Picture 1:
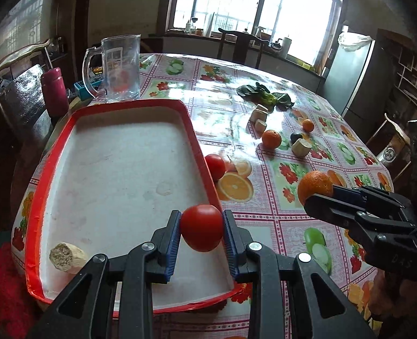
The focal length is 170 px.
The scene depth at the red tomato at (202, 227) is 10 centimeters.
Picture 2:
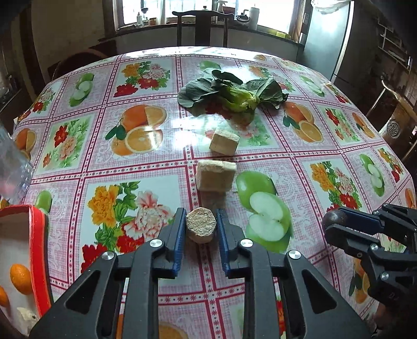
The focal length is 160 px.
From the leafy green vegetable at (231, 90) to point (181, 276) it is 22 centimeters.
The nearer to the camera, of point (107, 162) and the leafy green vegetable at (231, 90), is point (107, 162).
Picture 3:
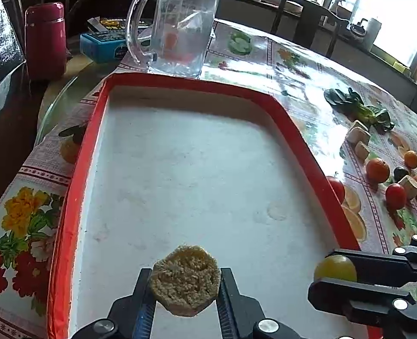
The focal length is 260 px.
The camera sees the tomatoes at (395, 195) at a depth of 27 centimeters.
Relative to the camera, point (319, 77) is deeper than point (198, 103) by 20 centimeters.
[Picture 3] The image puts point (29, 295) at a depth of 12 centimeters.
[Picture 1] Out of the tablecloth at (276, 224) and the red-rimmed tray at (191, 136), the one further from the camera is the red-rimmed tray.
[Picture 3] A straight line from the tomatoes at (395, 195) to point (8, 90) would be 59 centimeters long.
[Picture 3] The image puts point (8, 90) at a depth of 33 centimeters.
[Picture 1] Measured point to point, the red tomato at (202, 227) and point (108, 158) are 18 centimeters apart.
